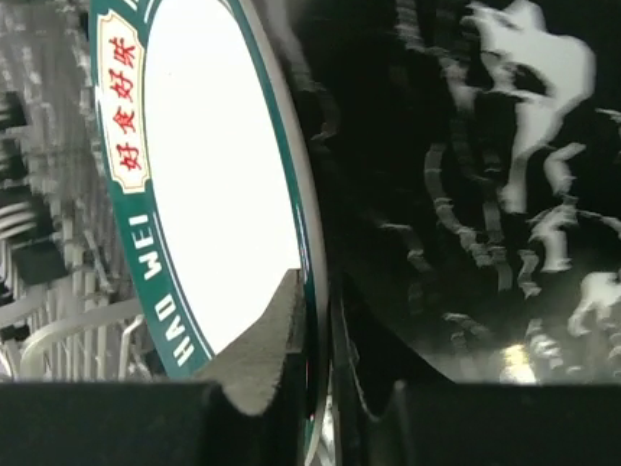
[request] From this vantage point, how far off is the point at [446, 284]?
[reply] The depth is 18.7 centimeters.
[request] From this vantage point, how far off is the point at [506, 94]?
[reply] Roughly 15.2 centimeters.
[request] Depth of the point at [441, 123] from the viewer?
[reply] About 17.3 centimeters.
[request] Which is further off, the point at [133, 224] or the point at [62, 140]?
[reply] My answer is the point at [62, 140].
